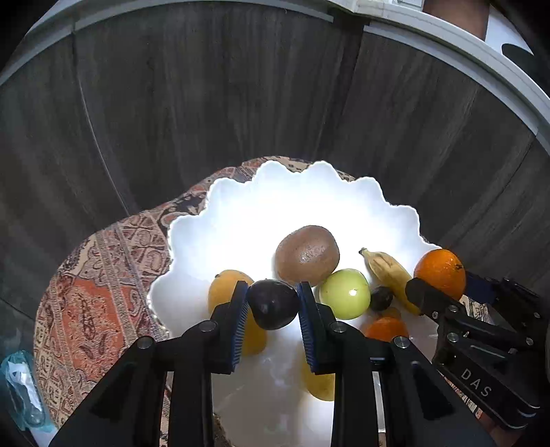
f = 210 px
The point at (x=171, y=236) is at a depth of 159 mm.
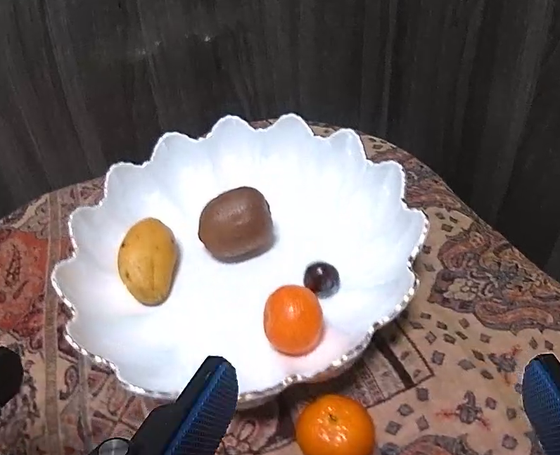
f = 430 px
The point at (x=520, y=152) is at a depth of 389 mm.
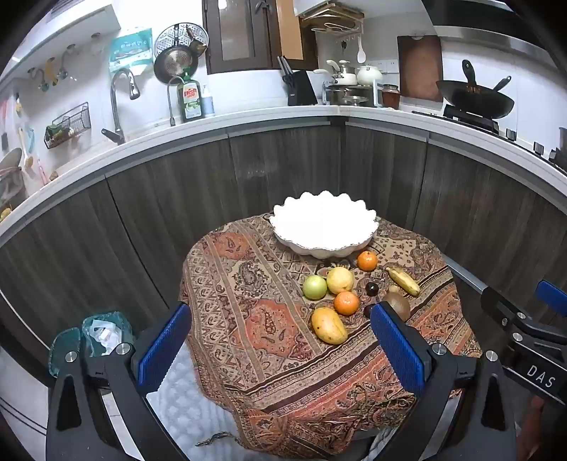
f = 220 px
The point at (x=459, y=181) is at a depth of 421 mm.
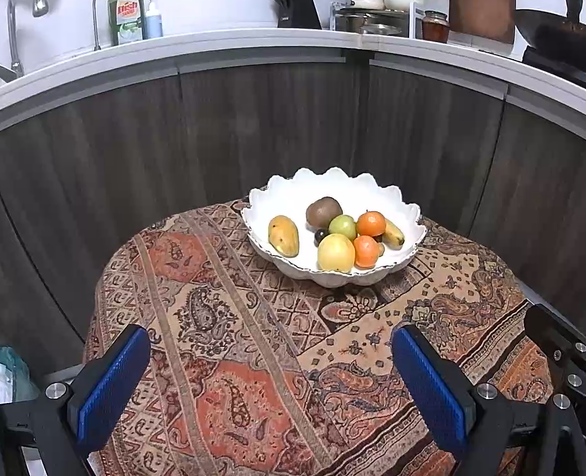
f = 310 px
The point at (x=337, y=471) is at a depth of 222 mm.
